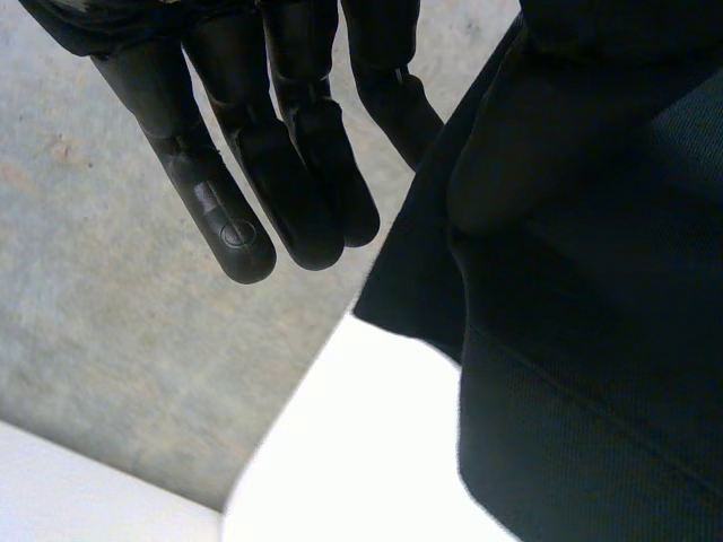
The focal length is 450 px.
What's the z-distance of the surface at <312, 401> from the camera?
around 21.8 inches
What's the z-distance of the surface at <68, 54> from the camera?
around 20.2 inches
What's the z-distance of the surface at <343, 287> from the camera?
around 25.0 inches
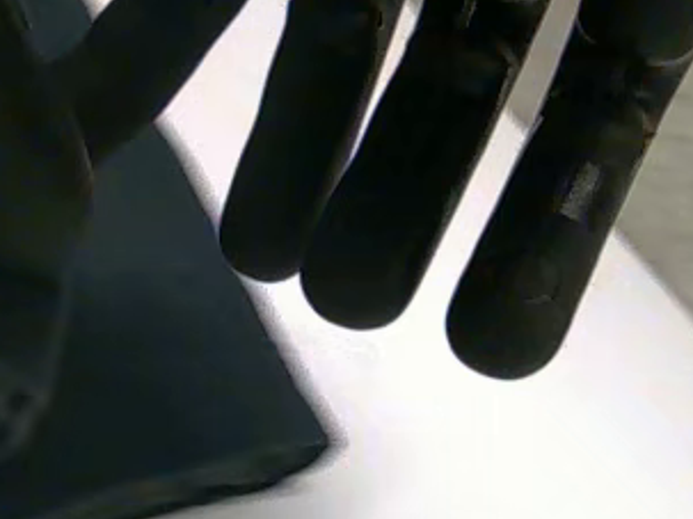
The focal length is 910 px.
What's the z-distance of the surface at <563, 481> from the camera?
around 14.7 inches
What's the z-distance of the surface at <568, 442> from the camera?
around 15.7 inches
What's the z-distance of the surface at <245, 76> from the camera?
around 17.4 inches
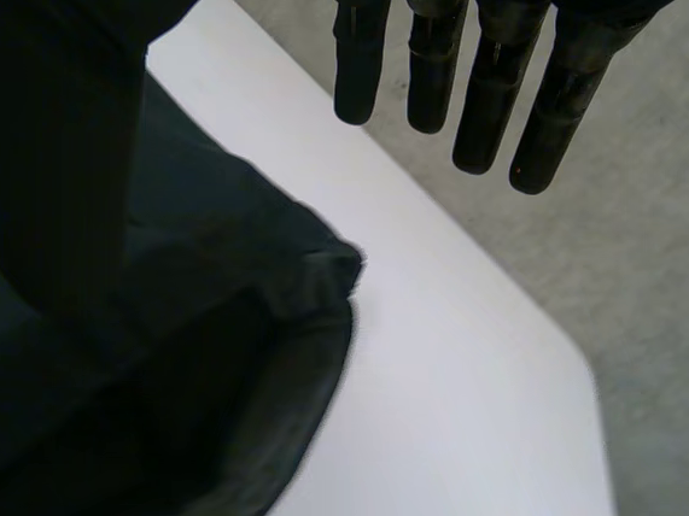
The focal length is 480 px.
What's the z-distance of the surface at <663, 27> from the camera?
around 19.4 inches
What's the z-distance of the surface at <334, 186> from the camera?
around 18.4 inches
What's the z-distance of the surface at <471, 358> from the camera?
around 16.7 inches
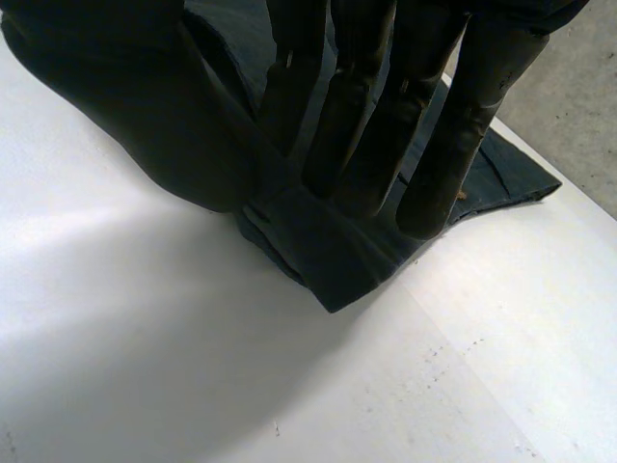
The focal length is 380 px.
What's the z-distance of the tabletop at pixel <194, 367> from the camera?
around 4.6 inches
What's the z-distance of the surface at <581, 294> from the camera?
around 11.4 inches
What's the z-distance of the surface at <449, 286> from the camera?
around 8.2 inches
